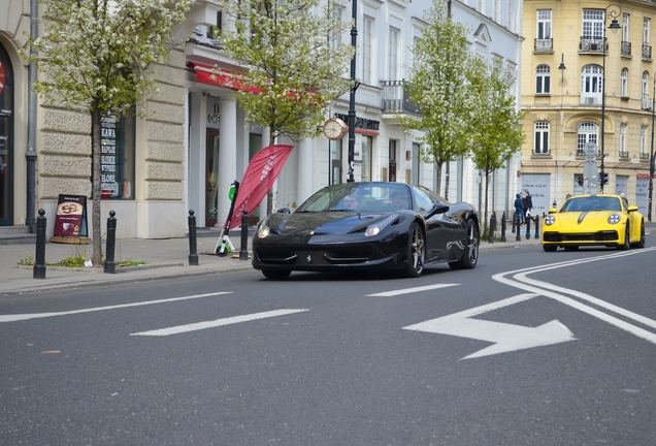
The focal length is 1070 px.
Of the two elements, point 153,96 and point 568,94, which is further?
point 568,94

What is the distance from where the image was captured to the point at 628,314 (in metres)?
8.99

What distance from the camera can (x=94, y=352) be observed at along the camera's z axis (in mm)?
6570

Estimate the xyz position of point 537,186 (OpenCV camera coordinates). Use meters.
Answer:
(14.46, -2.52, 73.56)

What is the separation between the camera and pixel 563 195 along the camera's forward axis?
72.5 metres

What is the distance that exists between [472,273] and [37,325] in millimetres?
7946

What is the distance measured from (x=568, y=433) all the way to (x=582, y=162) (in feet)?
230

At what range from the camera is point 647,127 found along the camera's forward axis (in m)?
75.3

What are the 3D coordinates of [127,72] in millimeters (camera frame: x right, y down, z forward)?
(-3058, -2287, 16281)

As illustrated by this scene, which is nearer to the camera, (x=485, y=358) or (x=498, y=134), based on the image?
(x=485, y=358)

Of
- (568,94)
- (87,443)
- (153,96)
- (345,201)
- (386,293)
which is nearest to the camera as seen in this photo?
(87,443)

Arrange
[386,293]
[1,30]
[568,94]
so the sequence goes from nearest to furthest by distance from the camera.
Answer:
1. [386,293]
2. [1,30]
3. [568,94]

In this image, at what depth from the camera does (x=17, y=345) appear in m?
6.96

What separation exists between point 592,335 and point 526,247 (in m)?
21.9

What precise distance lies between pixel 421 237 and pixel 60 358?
7945 millimetres

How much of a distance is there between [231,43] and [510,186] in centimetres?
3629

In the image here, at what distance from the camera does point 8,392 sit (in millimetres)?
5328

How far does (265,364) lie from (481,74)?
28692 millimetres

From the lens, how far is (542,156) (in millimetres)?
73188

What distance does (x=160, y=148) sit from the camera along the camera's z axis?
2473 centimetres

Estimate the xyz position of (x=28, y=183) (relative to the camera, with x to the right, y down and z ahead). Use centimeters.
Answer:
(-576, -76, 2053)

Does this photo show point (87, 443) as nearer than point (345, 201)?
Yes

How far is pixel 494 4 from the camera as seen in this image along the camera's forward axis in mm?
51156
